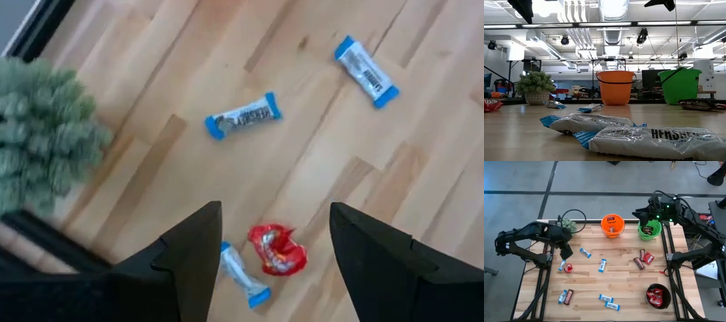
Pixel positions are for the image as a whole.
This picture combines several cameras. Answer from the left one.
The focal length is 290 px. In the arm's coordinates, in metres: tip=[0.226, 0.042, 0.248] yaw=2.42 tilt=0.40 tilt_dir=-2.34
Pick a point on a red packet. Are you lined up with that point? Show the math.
Red packet: pixel (277, 249)
Going straight down, the gripper lands at: (256, 190)
Error right in the picture ≈ 0.023 m
Error up in the picture ≈ -0.070 m
Picture right, in the arm's axes = (cos(yaw), sin(yaw)) = (cos(2.42), sin(2.42)) = (-0.751, 0.661)
Picture up, in the arm's axes = (-sin(yaw), cos(yaw)) = (-0.661, -0.751)
Move = error right × picture right + error up × picture up = 0.023 × (-0.751, 0.661) + (-0.070) × (-0.661, -0.751) = (0.029, 0.068) m
Goal = tip + move = (0.226, 0.042) + (0.029, 0.068) = (0.255, 0.110) m
Distance to move = √(0.029² + 0.068²) = 0.074 m
Lined up (within 0.02 m)? 0.074 ≥ 0.02, so no
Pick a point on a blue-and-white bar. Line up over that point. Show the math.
Blue-and-white bar: pixel (244, 276)
Going straight down, the gripper lands at: (256, 190)
Error right in the picture ≈ -0.016 m
Error up in the picture ≈ -0.102 m
Picture right, in the arm's axes = (cos(yaw), sin(yaw)) = (cos(2.42), sin(2.42)) = (-0.751, 0.661)
Picture up, in the arm's axes = (-sin(yaw), cos(yaw)) = (-0.661, -0.751)
Move = error right × picture right + error up × picture up = -0.016 × (-0.751, 0.661) + (-0.102) × (-0.661, -0.751) = (0.079, 0.066) m
Goal = tip + move = (0.226, 0.042) + (0.079, 0.066) = (0.305, 0.108) m
Distance to move = √(0.079² + 0.066²) = 0.103 m
Lined up before moving (within 0.02 m)? 0.103 ≥ 0.02, so no
